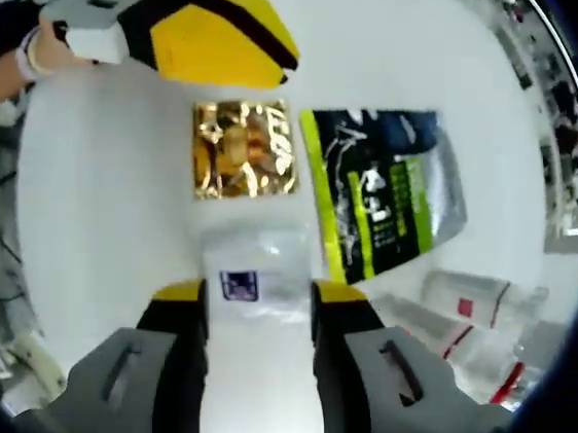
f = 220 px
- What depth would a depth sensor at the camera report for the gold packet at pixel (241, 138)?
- It's about 13.5 centimetres away.
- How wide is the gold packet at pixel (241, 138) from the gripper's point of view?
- roughly 6.3 centimetres
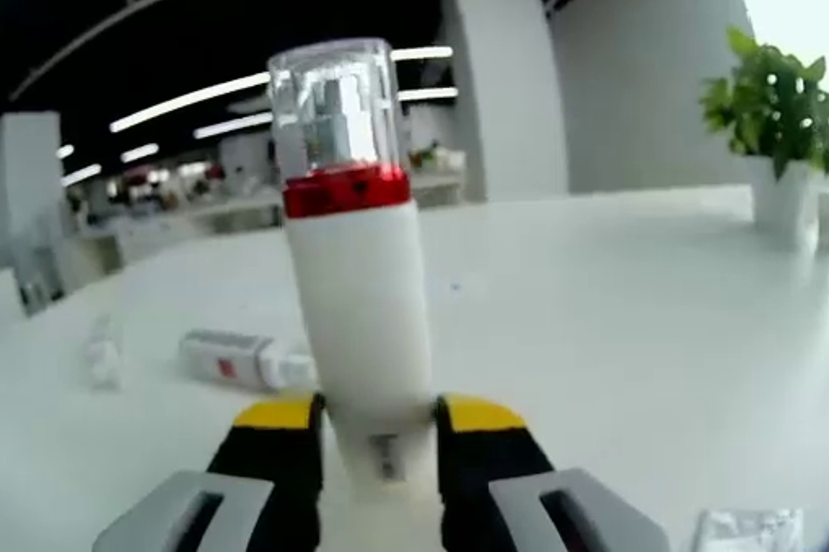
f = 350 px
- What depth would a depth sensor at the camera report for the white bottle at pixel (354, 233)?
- It's about 8.6 centimetres away.
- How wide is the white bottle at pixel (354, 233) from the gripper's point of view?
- roughly 3.4 centimetres
